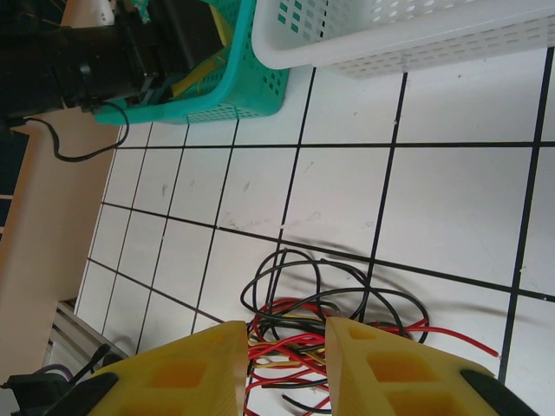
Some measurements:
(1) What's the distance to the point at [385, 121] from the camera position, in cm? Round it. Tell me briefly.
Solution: Depth: 30 cm.
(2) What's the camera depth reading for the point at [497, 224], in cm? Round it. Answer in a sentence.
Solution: It's about 24 cm away.
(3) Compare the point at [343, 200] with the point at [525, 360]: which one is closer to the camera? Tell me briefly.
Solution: The point at [525, 360].
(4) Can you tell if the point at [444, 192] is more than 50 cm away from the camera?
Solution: nope
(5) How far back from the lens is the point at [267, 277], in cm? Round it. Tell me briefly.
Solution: Estimated at 35 cm.
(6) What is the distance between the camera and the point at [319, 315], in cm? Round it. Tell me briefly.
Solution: Close to 29 cm.
